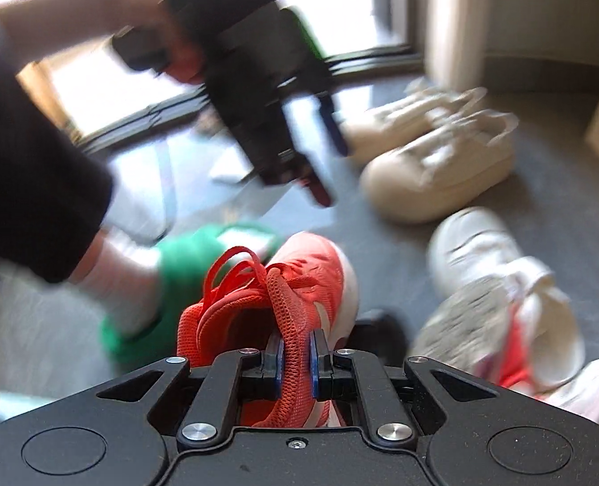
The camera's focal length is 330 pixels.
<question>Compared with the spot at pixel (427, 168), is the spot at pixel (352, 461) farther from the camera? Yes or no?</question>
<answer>No</answer>
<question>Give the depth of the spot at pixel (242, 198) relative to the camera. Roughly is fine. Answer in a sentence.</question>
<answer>Along the camera's viewing axis, the spot at pixel (242, 198) is 48 cm out.</answer>
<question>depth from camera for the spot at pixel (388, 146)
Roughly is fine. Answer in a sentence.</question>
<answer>The camera's distance to the spot at pixel (388, 146) comes out to 43 cm.</answer>
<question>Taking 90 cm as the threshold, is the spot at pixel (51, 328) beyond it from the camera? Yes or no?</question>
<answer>No</answer>
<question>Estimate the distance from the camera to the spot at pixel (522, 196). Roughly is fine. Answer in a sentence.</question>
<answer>Measured from the camera, the spot at pixel (522, 196) is 41 cm away.</answer>
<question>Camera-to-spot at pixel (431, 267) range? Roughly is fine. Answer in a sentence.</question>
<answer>The z-distance from the camera to the spot at pixel (431, 267) is 37 cm.</answer>
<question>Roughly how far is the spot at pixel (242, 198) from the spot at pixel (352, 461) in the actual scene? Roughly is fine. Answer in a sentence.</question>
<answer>The distance of the spot at pixel (242, 198) from the spot at pixel (352, 461) is about 45 cm.</answer>
